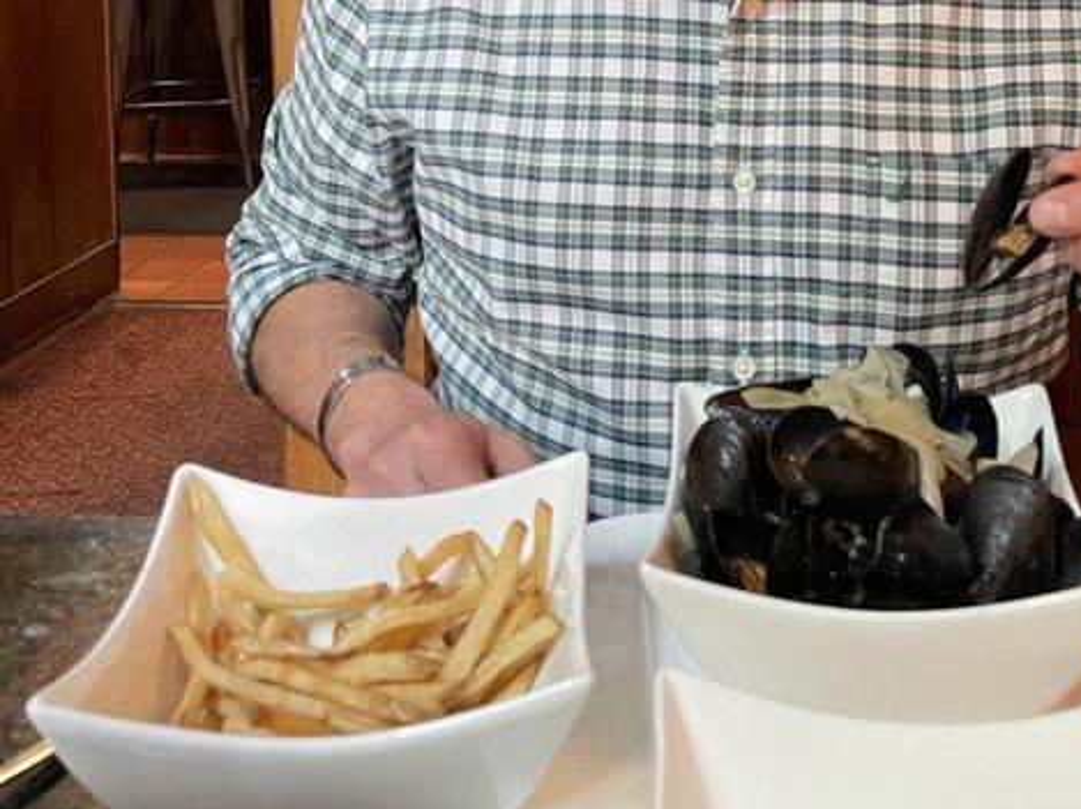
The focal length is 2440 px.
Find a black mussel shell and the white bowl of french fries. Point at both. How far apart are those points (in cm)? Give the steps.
Black mussel shell: pixel (842, 464), depth ~ 81.3 cm
White bowl of french fries: pixel (333, 671), depth ~ 74.9 cm
Difference across the image ~ 17.2 cm
Depth difference = 81.3 - 74.9 = 6.4 cm
Total distance = sqrt(difference across the image**2 + depth difference**2) = sqrt(17.2**2 + 6.4**2) = 18.4 cm
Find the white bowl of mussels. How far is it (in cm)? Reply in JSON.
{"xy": [881, 549], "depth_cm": 78.4}
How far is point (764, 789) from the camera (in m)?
0.706
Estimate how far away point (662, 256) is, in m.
1.096
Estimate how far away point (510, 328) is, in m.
1.135
